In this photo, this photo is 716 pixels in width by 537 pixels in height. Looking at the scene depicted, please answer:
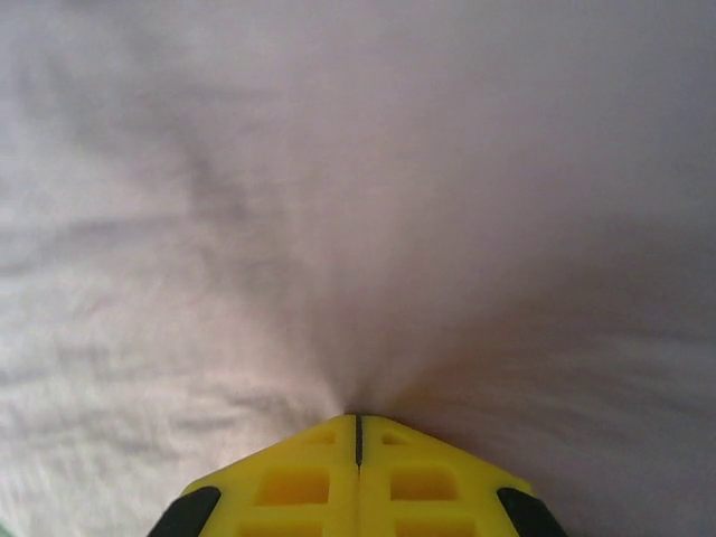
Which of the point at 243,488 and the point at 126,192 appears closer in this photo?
the point at 243,488

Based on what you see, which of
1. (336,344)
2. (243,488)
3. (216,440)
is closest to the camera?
(243,488)

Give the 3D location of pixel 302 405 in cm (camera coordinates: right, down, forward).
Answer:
(-1.3, 3.0, 10.1)

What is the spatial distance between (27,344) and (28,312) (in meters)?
0.015

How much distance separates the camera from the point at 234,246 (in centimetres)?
9.0

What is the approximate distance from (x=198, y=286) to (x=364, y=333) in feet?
0.132

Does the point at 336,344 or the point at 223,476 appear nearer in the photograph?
the point at 223,476

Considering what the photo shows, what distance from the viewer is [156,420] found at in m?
0.129

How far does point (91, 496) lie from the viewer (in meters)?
0.170

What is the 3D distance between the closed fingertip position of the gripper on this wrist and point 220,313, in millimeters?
42

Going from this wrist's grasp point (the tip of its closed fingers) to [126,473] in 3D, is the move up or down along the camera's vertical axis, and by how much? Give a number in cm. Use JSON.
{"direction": "down", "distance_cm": 3.4}

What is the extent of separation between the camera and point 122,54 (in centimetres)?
8.3

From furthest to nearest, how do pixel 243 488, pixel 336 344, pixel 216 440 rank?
pixel 216 440, pixel 336 344, pixel 243 488

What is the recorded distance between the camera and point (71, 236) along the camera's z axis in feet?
0.364

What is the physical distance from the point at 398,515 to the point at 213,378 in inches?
2.63

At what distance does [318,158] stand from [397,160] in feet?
0.047

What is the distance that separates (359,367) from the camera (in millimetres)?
90

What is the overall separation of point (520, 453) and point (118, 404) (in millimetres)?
117

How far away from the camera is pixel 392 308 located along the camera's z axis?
81 mm

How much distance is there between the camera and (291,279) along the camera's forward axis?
87mm

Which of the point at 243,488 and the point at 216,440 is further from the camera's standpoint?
the point at 216,440

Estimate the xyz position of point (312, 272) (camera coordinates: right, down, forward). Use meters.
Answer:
(-0.009, 0.000, 0.085)

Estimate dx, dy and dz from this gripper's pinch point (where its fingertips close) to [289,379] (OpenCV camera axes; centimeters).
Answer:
(-1.6, -1.1, 0.6)

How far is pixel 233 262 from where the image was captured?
0.092m

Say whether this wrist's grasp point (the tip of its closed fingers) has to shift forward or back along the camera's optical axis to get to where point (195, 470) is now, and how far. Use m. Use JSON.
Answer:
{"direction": "forward", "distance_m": 0.038}

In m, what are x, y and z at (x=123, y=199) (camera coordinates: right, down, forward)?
(-0.052, -0.016, 0.098)
